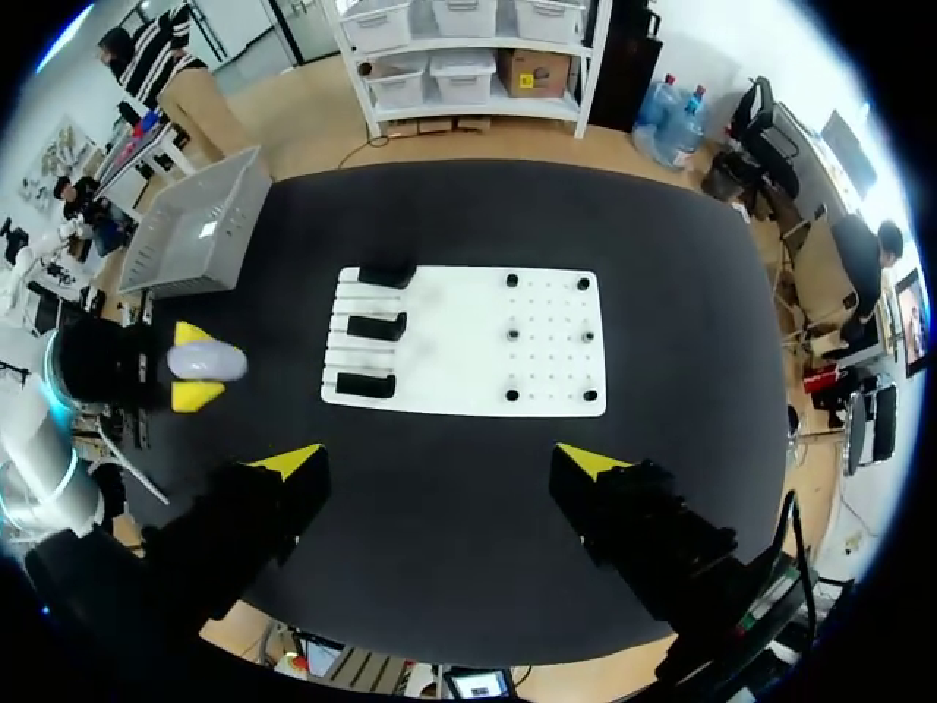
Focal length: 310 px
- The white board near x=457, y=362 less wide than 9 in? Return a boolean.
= True
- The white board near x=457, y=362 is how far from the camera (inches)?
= 12.1
